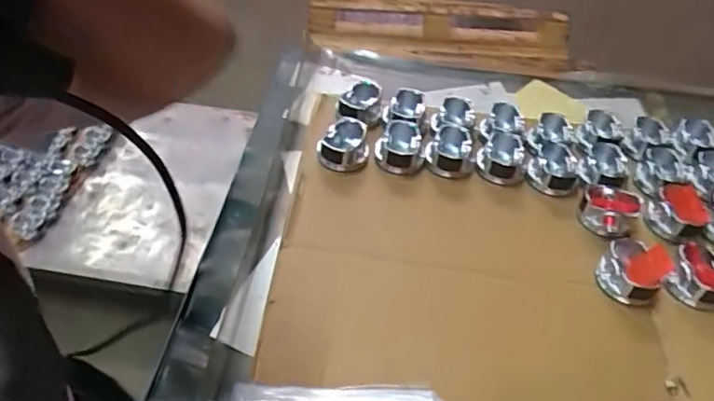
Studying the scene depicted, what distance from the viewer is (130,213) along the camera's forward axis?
1.566 metres

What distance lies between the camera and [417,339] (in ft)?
2.171

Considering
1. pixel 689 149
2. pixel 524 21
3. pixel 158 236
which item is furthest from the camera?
pixel 524 21

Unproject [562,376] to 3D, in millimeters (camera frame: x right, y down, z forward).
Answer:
(226, 193, 608)

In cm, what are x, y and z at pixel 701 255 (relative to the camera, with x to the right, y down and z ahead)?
(40.6, 6.5, 65.2)

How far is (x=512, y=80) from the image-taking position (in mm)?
955

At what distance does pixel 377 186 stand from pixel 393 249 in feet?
0.377

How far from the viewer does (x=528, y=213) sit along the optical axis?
743 mm

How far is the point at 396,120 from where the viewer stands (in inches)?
31.64

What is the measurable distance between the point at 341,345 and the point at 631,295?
13.40 inches

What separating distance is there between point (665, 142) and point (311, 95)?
1.789 feet

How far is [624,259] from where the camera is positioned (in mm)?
672

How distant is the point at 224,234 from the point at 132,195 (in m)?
1.047

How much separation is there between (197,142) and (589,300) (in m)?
1.461

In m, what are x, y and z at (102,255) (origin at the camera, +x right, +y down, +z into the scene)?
(-0.650, 0.142, 1.417)

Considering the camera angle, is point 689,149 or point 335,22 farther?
point 335,22

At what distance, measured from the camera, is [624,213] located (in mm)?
708

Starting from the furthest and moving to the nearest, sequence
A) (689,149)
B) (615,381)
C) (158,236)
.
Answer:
(158,236) > (689,149) > (615,381)

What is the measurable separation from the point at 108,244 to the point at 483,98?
1.055m

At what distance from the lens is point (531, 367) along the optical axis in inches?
24.46

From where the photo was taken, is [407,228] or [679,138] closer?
[407,228]

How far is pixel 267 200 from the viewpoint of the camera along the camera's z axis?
747 millimetres

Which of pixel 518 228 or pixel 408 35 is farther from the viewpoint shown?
pixel 408 35
